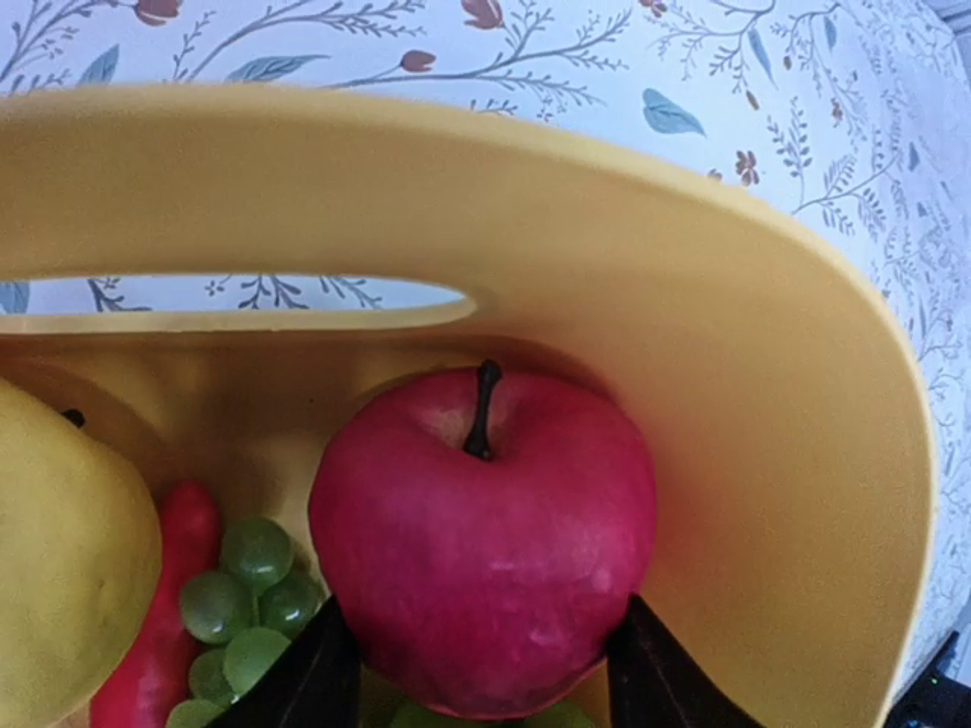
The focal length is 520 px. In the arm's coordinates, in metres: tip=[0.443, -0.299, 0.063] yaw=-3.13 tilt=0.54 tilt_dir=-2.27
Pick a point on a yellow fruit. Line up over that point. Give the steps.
Yellow fruit: pixel (79, 522)
Spot straight below the gripper: (482, 619)
Gap right in the picture ≈ -0.074 m
Gap up in the picture ≈ 0.026 m
Picture right, in the arm's axes = (cos(yaw), sin(yaw)) = (cos(-3.13), sin(-3.13)) = (-1.000, -0.012)
Picture up, in the arm's axes = (-sin(yaw), cos(yaw)) = (0.012, -1.000)
Move = gap right × picture right + gap up × picture up = -0.074 × (-1.000, -0.012) + 0.026 × (0.012, -1.000) = (0.074, -0.025) m
Goal = tip + move = (0.443, -0.299) + (0.074, -0.025) = (0.517, -0.324) m
Distance to move = √(0.074² + (-0.025)²) = 0.078 m
Lined up already (within 0.02 m)? 0.078 ≥ 0.02, so no
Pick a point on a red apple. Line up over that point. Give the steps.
Red apple: pixel (483, 554)
Spot straight below the gripper: (482, 619)
Gap right in the picture ≈ -0.007 m
Gap up in the picture ≈ 0.023 m
Picture right, in the arm's axes = (cos(yaw), sin(yaw)) = (cos(-3.13), sin(-3.13)) = (-1.000, -0.012)
Picture up, in the arm's axes = (-sin(yaw), cos(yaw)) = (0.012, -1.000)
Move = gap right × picture right + gap up × picture up = -0.007 × (-1.000, -0.012) + 0.023 × (0.012, -1.000) = (0.007, -0.023) m
Goal = tip + move = (0.443, -0.299) + (0.007, -0.023) = (0.450, -0.322) m
Distance to move = √(0.007² + (-0.023)²) = 0.024 m
Lined up already (within 0.02 m)? 0.024 ≥ 0.02, so no
